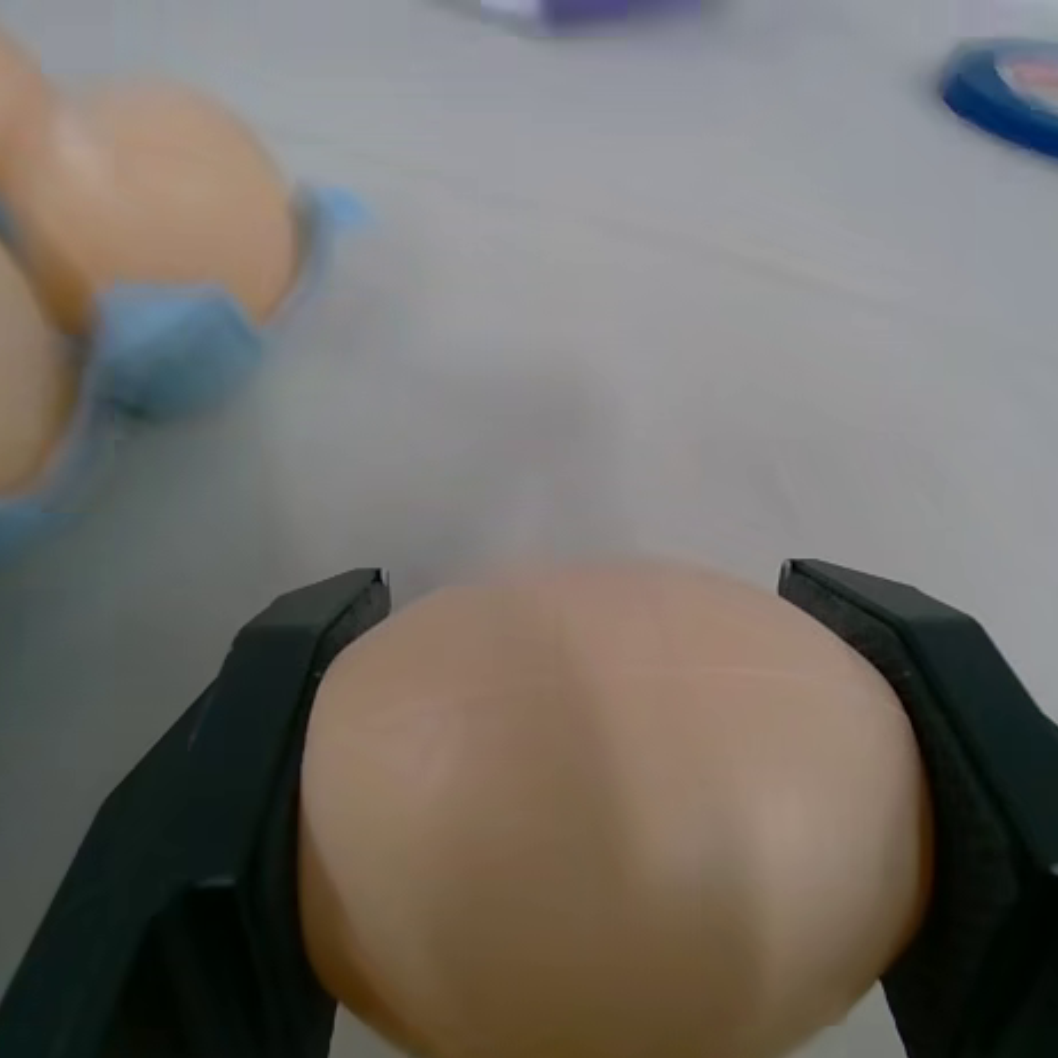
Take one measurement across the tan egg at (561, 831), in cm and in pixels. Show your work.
Physical size ≈ 4.5 cm
Edge pixels: (301, 831), (930, 831)
Size in pixels = 930 − 301 = 629 px
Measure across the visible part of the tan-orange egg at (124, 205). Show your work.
Physical size ≈ 4.3 cm
Edge pixels: (15, 212), (290, 195)
Size in pixels = √((290 − 15)² + (212 − 195)²) = 276 px
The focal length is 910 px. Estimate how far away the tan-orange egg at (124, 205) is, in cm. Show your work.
Distance = focal length × physical size / size in pixels = 910 × 4.3 / 276 = 14.2 cm
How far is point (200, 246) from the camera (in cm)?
14.4
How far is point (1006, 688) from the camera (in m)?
0.07
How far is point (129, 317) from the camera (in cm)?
13.3
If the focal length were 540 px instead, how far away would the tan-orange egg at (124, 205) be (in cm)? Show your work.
Distance = focal length × physical size / size in pixels = 540 × 4.3 / 276 = 8.4 cm
